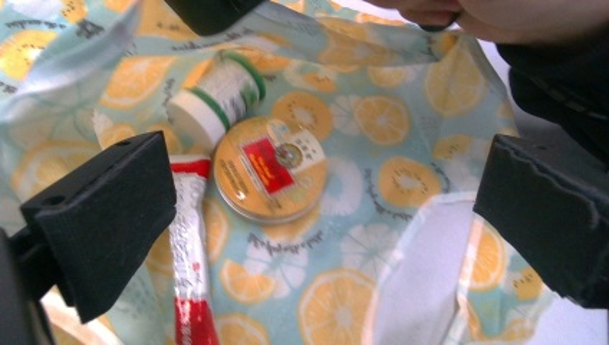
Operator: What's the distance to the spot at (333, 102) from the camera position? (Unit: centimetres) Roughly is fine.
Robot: about 25 cm
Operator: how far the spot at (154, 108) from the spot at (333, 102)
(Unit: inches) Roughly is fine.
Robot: about 5 in
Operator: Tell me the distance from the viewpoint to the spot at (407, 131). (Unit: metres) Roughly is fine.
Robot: about 0.25 m
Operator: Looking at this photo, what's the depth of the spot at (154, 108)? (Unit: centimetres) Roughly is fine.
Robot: about 22 cm
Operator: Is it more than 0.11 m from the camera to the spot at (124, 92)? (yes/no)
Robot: yes
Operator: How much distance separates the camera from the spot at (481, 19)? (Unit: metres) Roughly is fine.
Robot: about 0.14 m
